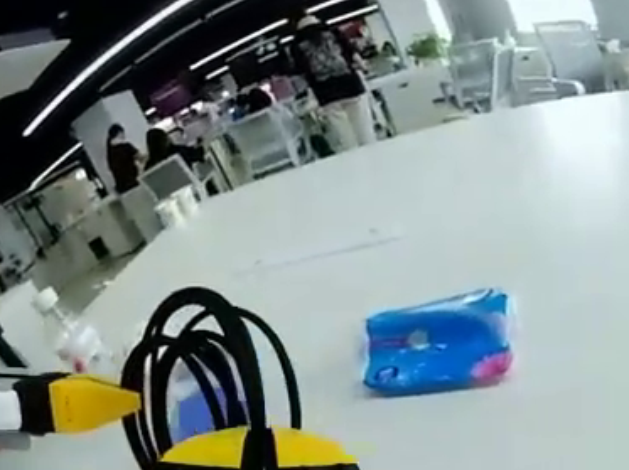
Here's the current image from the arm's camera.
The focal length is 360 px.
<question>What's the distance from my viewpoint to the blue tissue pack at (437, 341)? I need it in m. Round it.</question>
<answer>0.3</answer>
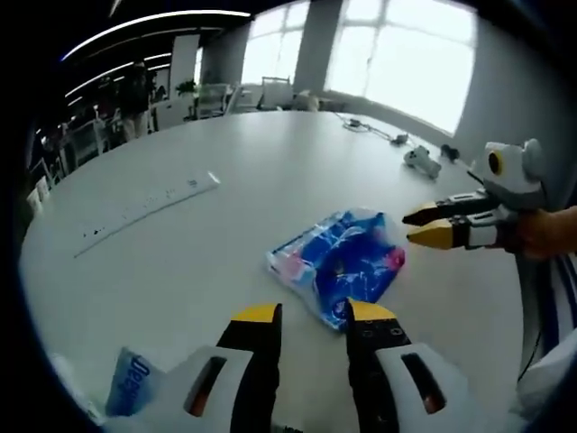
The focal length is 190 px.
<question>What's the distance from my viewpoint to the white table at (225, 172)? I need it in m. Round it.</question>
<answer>0.3</answer>
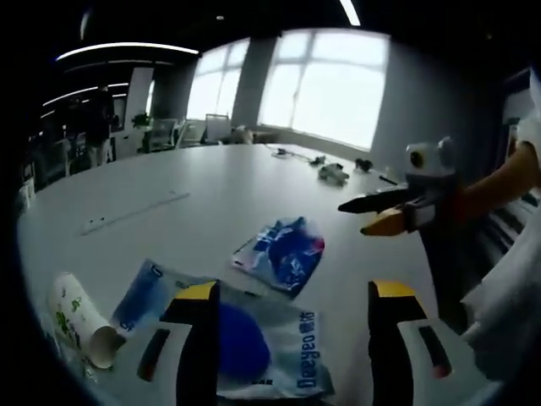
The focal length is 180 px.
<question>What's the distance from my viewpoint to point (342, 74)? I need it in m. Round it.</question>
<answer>1.7</answer>
